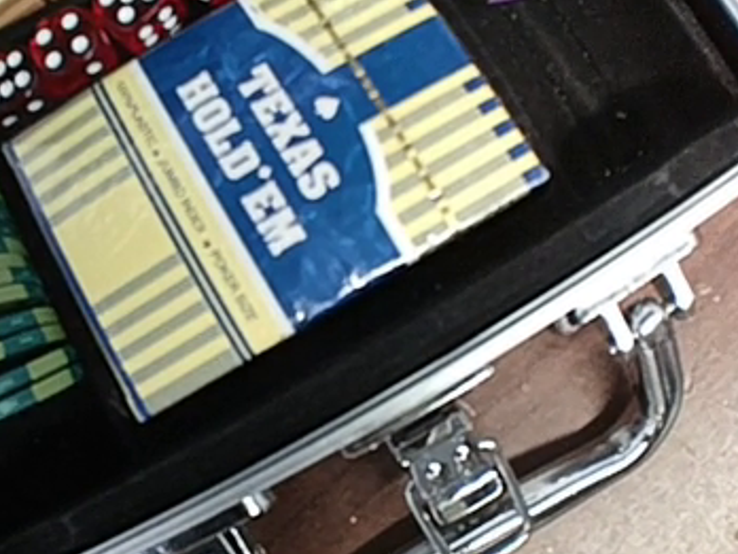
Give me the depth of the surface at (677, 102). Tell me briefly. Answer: About 14.2 centimetres.
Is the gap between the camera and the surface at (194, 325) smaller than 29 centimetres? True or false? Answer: true
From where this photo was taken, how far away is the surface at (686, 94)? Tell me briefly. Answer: The surface at (686, 94) sits about 14.0 centimetres away.
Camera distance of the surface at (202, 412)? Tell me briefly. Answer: About 12.7 centimetres.
